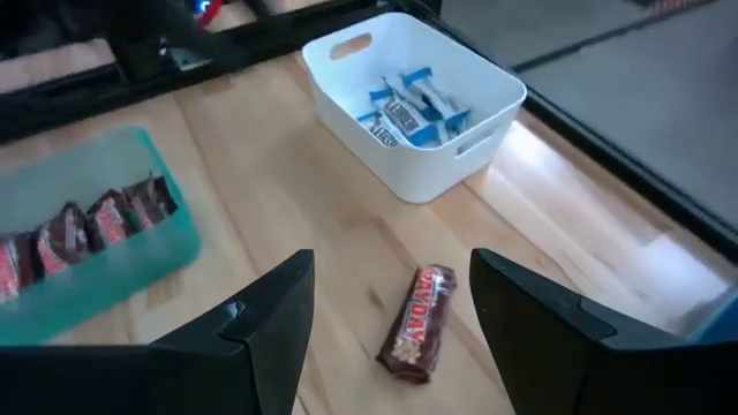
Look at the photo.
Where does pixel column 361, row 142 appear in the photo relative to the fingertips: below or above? In the photo, pixel column 361, row 142 is above the fingertips.
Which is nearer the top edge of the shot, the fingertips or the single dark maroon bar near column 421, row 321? The fingertips are nearer the top of the shot than the single dark maroon bar near column 421, row 321.
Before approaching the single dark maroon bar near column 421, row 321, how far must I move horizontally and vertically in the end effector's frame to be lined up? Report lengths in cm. It's 2.7cm to the right and 11.3cm down.
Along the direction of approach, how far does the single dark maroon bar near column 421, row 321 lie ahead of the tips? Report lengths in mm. Looks like 122mm.
